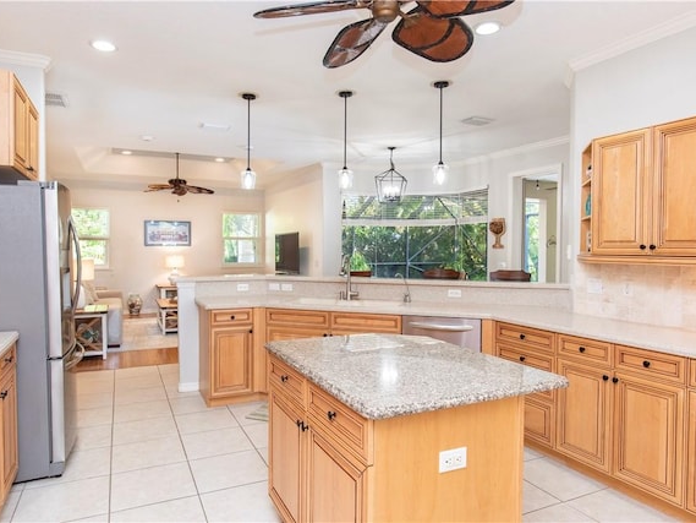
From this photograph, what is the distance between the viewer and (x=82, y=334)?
5632 mm

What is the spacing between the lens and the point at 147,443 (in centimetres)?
314

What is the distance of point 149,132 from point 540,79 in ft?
14.0

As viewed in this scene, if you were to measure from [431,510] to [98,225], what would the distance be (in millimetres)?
9292

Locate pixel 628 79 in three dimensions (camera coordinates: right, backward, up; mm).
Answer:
(1834, -3006, 1195)

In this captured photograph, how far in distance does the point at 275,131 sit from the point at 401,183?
5.44 ft

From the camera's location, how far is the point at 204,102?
4.19 m

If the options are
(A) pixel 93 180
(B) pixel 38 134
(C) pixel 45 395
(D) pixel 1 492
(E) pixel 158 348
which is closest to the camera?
(D) pixel 1 492

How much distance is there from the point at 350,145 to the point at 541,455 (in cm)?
435

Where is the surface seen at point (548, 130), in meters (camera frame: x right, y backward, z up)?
(2.31, -5.26, 1.51)

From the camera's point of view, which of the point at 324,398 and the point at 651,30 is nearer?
the point at 324,398

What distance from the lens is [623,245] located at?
2783 millimetres

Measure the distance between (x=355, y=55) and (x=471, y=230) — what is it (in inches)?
205

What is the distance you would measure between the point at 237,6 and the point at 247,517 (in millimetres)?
2772

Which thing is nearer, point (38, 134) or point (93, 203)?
point (38, 134)

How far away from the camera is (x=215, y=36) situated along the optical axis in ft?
9.48

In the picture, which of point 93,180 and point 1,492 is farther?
point 93,180

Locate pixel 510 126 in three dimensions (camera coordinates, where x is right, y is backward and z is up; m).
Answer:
(1.83, -5.12, 1.52)

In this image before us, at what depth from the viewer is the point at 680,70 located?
2.74 metres

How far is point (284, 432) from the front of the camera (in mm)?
2046

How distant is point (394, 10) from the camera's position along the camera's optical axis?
1824 mm

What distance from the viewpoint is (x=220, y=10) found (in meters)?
2.58

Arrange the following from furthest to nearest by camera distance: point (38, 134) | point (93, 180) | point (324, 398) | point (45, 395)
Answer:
point (93, 180) > point (38, 134) > point (45, 395) > point (324, 398)
